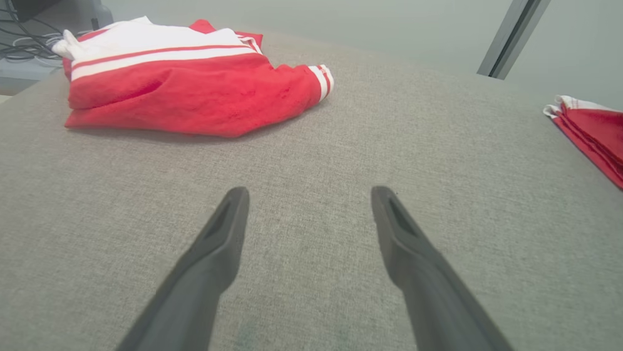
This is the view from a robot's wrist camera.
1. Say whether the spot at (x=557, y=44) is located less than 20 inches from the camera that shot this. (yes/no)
No
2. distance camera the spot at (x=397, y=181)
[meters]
0.217 meters
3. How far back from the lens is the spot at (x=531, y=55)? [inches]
25.6 inches
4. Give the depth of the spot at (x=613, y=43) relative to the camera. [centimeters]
59.3 centimeters
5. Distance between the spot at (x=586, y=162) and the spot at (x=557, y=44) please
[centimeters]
52.5 centimeters
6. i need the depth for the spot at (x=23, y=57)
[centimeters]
98.7 centimeters
